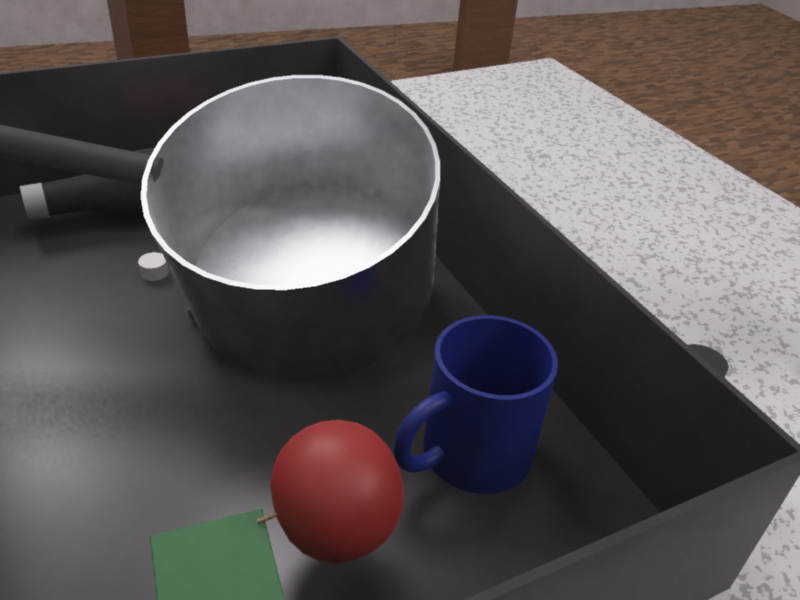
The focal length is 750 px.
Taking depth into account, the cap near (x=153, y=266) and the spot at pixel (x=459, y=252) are 25.6 cm apart.
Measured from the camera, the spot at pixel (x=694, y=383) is 42.3 cm away.
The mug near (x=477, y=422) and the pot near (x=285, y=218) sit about 27.4 cm from each other.
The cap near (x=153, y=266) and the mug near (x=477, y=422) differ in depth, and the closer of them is the mug.
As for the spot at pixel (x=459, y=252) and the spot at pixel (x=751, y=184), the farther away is the spot at pixel (x=751, y=184).
